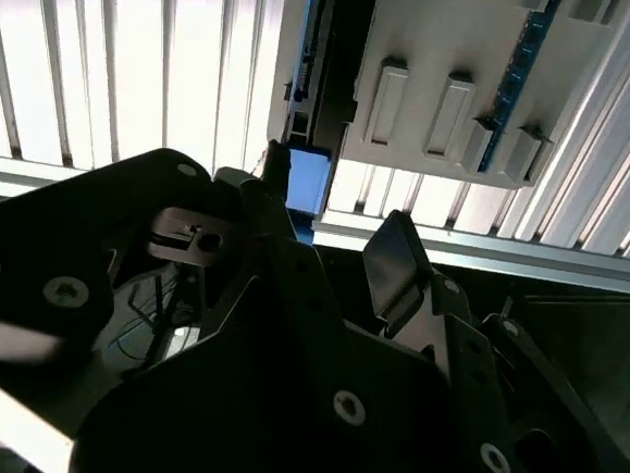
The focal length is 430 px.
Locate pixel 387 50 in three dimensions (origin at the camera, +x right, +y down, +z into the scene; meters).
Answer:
(0.048, -0.124, 0.284)

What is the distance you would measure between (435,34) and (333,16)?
16.5 cm

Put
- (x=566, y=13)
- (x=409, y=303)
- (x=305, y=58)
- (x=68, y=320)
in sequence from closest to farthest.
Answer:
(x=68, y=320), (x=409, y=303), (x=305, y=58), (x=566, y=13)

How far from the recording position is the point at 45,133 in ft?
1.052

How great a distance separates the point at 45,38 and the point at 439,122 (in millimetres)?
278

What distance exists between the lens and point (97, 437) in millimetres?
53

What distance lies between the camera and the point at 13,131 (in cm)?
32.2

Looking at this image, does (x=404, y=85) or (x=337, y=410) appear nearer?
(x=337, y=410)

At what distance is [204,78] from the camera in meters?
0.301

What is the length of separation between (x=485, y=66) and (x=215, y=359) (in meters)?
0.291

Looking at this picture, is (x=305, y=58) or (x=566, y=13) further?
(x=566, y=13)

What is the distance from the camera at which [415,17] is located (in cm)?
27.4

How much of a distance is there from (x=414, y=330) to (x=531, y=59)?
0.768ft

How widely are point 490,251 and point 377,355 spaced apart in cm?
33.1

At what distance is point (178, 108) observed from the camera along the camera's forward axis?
0.312 meters

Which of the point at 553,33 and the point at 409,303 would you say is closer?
the point at 409,303

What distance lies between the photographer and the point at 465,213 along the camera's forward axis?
0.360m

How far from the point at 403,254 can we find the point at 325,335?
0.199 feet

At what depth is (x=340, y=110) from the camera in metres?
0.160

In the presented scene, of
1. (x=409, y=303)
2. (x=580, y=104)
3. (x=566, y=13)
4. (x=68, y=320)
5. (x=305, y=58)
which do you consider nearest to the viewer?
(x=68, y=320)

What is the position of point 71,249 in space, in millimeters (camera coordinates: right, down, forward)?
(-41, 2, 71)

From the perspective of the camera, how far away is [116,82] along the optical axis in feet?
0.988

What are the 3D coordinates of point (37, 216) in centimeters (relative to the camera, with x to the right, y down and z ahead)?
(-4.9, -0.3, 7.4)
